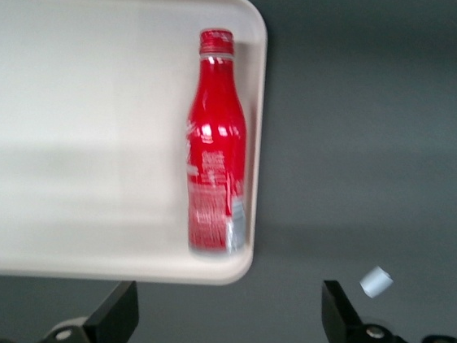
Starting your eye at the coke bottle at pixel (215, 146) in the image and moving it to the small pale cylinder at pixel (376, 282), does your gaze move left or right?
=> right
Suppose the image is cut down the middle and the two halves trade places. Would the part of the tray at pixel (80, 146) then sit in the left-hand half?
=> no
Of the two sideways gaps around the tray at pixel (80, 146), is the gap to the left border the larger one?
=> no
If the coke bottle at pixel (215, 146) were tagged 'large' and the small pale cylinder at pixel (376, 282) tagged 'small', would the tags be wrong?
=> no
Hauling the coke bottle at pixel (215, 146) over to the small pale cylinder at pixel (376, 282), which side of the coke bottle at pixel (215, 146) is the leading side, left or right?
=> right
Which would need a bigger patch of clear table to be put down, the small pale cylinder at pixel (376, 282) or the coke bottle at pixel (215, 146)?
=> the coke bottle
